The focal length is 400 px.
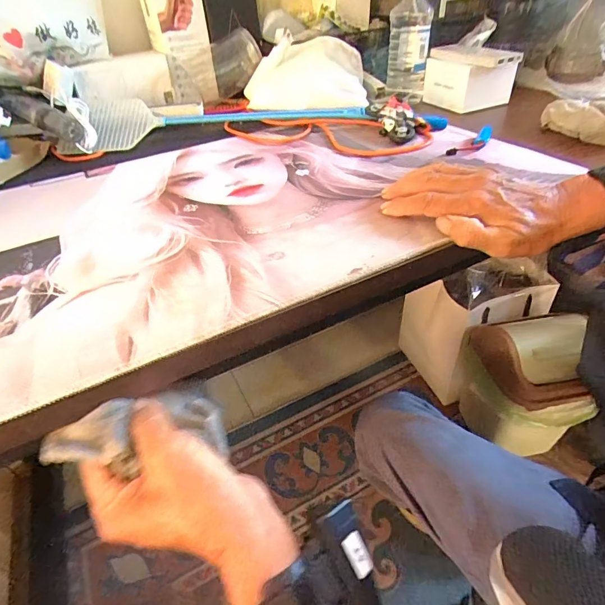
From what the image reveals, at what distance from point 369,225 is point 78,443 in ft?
0.98

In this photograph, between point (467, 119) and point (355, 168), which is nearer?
point (355, 168)

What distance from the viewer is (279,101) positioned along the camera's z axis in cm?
71.7

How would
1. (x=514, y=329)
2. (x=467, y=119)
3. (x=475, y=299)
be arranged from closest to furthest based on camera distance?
1. (x=467, y=119)
2. (x=514, y=329)
3. (x=475, y=299)

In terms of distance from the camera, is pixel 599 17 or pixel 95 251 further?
pixel 599 17

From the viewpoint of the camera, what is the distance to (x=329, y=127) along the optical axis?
2.005 feet

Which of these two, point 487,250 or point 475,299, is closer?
point 487,250

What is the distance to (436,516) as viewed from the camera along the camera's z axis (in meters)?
0.48

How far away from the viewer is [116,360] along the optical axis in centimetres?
27.0

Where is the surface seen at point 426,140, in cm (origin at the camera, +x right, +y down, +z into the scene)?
(17.4, -22.9, 55.7)

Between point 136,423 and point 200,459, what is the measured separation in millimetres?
58

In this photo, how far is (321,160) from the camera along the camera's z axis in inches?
20.50

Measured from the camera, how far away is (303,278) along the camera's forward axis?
0.33 meters

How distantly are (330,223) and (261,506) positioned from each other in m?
0.26

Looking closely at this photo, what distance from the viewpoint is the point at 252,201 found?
0.44 metres

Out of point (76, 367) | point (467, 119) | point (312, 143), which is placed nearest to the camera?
point (76, 367)

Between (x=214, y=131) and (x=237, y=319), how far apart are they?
17.47 inches

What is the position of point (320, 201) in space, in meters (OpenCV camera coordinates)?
(0.019, -0.110, 0.432)

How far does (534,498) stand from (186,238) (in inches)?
18.61

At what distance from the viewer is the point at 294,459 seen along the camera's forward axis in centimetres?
100.8

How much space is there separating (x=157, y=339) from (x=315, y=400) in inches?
35.79

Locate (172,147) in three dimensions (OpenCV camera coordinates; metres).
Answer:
(-0.202, -0.240, 0.612)

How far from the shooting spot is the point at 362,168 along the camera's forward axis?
19.49 inches
